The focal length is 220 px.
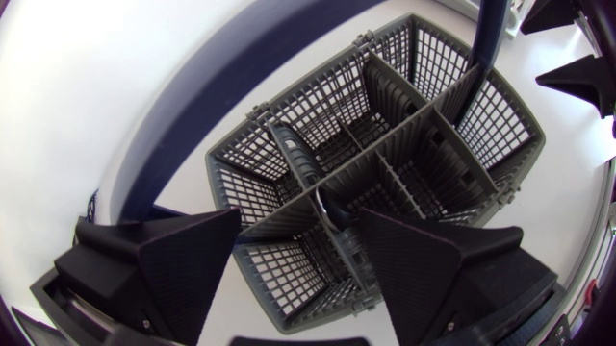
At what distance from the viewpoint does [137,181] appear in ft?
0.166

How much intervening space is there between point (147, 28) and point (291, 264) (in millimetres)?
593

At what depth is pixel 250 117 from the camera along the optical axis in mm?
164

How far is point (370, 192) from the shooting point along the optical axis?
21.2 centimetres

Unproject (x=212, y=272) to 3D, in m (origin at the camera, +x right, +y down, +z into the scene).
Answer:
(-0.036, 0.049, 0.077)

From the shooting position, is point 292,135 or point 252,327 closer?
point 292,135

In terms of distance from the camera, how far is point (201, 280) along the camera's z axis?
0.068 m

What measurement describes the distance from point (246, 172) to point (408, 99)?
0.156 meters

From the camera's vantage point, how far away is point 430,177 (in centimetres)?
17.5

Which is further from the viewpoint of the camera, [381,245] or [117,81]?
[117,81]

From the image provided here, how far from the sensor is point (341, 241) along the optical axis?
12.7 centimetres

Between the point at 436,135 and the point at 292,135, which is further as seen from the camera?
the point at 292,135

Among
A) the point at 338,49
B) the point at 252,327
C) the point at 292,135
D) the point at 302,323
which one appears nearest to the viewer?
the point at 302,323

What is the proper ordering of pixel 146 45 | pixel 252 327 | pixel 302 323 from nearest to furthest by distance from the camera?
pixel 302 323 < pixel 252 327 < pixel 146 45

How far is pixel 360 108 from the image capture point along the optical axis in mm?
222

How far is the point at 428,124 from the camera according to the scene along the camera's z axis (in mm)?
132

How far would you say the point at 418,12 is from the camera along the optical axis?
0.270 metres

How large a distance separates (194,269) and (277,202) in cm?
17.1

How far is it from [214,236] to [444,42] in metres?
0.203

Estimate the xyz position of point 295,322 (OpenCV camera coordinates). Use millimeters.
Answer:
(-3, 107, 111)

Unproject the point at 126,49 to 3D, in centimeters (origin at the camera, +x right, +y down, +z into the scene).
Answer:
(-43.7, -27.2, 37.3)

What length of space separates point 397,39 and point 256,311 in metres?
0.336

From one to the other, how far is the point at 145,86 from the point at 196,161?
1.180 feet
